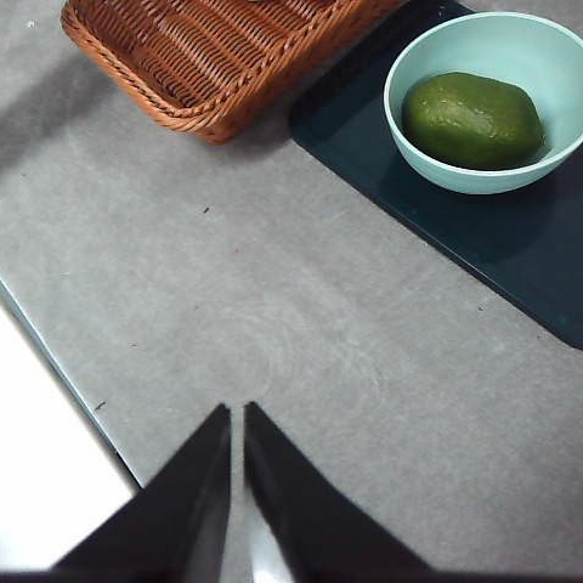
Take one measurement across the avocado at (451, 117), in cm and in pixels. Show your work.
True span ~ 8.5 cm
Edge pixels: (402, 106), (544, 138)
Span in the image = sqrt((544 - 402)**2 + (138 - 106)**2) = 146 px
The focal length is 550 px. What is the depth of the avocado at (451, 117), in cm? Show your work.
Depth = focal length * true span / span in the image = 550 * 8.5 / 146 = 32.0 cm
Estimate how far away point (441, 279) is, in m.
0.34
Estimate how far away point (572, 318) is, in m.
0.31
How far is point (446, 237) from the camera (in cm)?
34.9
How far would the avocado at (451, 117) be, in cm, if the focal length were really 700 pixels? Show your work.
Depth = focal length * true span / span in the image = 700 * 8.5 / 146 = 40.8 cm
